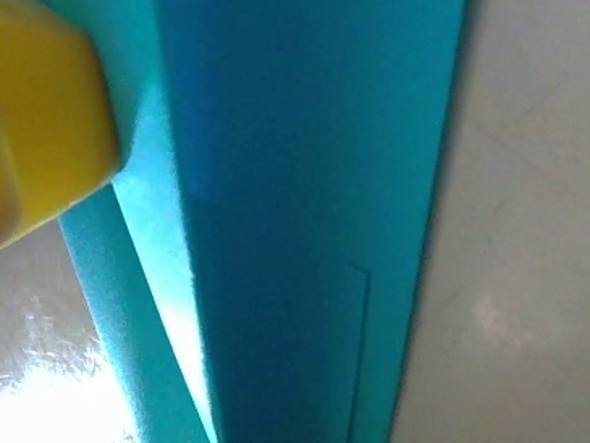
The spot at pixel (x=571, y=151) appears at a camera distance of 2 in.
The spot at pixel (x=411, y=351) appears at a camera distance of 3 in.
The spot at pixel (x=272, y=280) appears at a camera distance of 3 in.
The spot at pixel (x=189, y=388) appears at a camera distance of 4 in.
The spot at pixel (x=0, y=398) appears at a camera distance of 8 in.
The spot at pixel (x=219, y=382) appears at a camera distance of 3 in.
